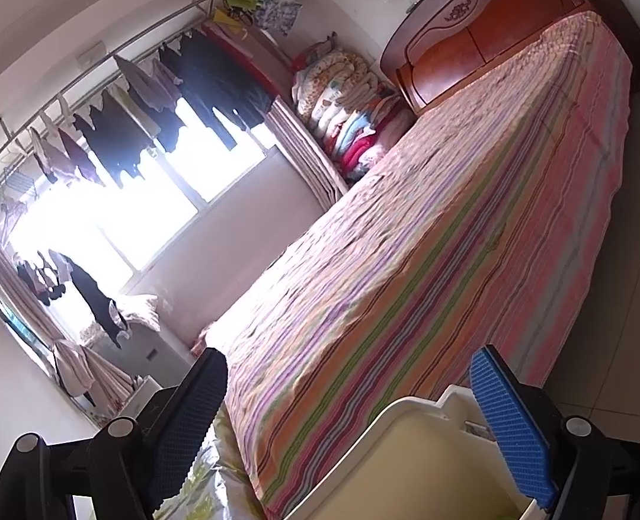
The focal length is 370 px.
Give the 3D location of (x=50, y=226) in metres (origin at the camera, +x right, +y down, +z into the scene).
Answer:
(-2.179, -0.264, 2.339)

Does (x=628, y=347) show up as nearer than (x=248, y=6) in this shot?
Yes

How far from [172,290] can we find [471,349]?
2.615m

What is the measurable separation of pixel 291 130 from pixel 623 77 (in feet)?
8.089

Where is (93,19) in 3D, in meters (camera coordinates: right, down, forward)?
(-1.402, -1.435, 1.518)

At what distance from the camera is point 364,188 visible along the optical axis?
1.550 metres

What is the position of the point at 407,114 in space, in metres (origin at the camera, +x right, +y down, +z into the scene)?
(0.643, -1.096, 2.534)

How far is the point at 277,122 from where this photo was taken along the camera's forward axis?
2.917 meters

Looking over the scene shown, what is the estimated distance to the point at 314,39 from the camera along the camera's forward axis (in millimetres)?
2713

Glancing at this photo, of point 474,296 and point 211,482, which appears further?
point 474,296

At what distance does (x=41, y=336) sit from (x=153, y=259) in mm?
1235

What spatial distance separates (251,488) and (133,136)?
241.1 cm

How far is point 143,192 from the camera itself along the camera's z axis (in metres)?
2.727

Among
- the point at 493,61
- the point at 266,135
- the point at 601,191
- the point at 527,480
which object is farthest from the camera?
the point at 266,135

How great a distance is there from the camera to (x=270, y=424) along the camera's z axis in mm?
426

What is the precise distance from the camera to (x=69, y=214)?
8.033 ft

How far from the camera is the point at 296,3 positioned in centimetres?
225.9

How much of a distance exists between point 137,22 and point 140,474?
310.4 centimetres

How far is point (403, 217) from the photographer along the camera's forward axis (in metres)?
0.695

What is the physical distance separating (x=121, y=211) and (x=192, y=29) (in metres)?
1.574

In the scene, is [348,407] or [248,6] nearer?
[348,407]

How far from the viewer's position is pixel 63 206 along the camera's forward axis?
2.415m

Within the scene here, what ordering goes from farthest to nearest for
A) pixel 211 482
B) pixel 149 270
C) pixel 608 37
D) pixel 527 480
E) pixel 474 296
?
pixel 149 270 → pixel 608 37 → pixel 474 296 → pixel 211 482 → pixel 527 480
